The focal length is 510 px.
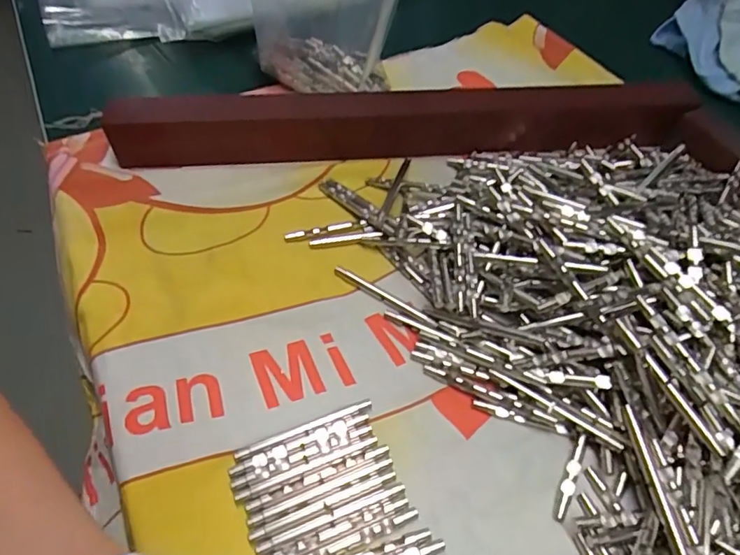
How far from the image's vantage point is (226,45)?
17.04 inches

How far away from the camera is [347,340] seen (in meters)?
0.280

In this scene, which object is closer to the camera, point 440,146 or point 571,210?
point 571,210

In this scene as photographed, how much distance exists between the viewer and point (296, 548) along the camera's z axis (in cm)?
21.7

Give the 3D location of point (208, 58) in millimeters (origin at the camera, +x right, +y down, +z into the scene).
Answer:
(-136, -186, 431)

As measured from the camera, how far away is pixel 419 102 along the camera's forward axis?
13.58 inches

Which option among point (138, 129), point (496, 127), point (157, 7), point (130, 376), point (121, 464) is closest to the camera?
point (121, 464)

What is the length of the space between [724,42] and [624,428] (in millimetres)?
380

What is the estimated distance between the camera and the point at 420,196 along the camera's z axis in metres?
0.332

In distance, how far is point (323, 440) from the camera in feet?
0.803

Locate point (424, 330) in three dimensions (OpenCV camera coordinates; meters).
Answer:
(0.030, 0.029, 0.281)

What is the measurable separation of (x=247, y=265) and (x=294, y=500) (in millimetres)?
137

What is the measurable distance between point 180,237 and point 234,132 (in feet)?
0.254

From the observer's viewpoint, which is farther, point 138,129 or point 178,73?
point 178,73

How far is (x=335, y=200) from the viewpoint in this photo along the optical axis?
1.100 ft

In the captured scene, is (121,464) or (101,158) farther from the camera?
(101,158)

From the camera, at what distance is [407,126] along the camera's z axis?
0.346 metres

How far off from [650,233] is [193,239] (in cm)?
26.5

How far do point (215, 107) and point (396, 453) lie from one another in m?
0.234

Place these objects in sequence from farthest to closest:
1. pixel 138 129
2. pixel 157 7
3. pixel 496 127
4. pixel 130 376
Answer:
pixel 157 7 > pixel 496 127 > pixel 138 129 > pixel 130 376

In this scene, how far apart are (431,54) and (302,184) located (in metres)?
0.190

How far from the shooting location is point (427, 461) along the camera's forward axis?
0.793ft

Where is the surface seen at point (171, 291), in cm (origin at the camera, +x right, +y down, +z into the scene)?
(-11.2, 0.8, 28.9)
